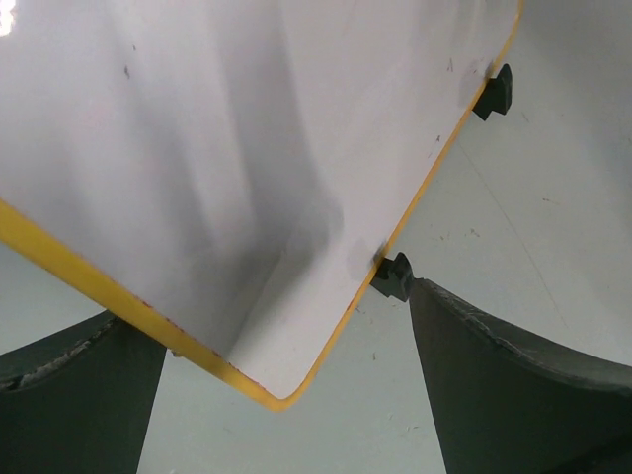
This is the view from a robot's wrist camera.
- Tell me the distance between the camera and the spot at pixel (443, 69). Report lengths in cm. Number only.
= 22.6
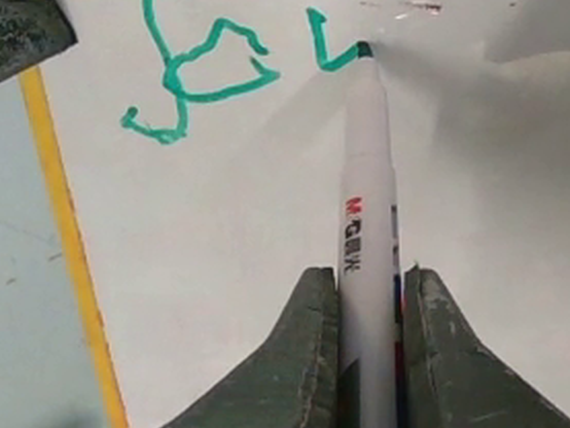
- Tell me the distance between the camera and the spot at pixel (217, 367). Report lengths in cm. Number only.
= 25.1
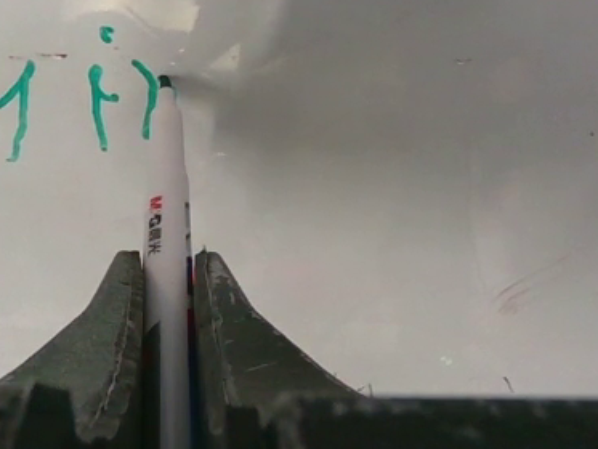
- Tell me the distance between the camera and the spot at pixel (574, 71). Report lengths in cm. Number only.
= 17.5
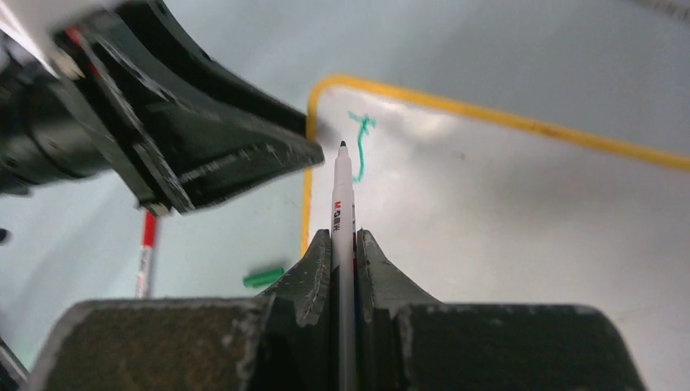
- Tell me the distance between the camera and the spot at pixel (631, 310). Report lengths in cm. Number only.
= 21.3
